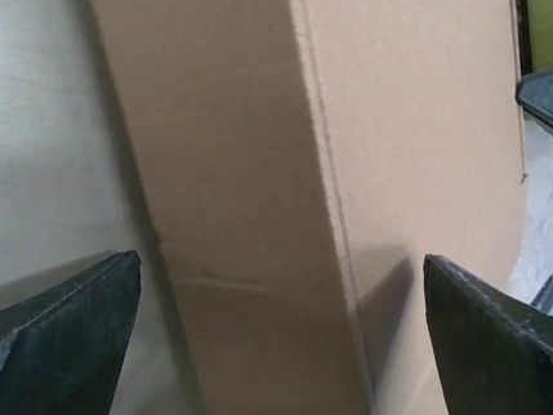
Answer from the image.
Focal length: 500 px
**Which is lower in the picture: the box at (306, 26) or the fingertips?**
the fingertips

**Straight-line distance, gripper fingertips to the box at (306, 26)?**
7.0 centimetres

